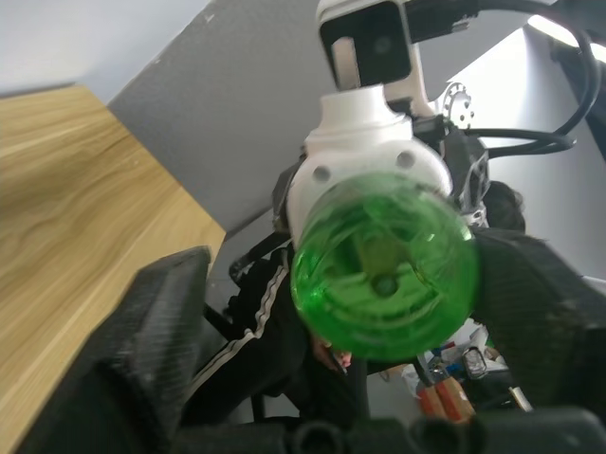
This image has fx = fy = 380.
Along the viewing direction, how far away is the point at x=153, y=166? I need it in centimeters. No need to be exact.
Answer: 53 cm
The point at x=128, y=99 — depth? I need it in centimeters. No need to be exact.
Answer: 71 cm
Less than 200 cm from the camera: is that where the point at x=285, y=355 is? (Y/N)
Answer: Y
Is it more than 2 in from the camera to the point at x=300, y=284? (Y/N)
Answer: Y
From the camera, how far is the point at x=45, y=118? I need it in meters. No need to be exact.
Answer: 0.39 m
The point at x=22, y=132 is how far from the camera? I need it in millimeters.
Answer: 357 mm
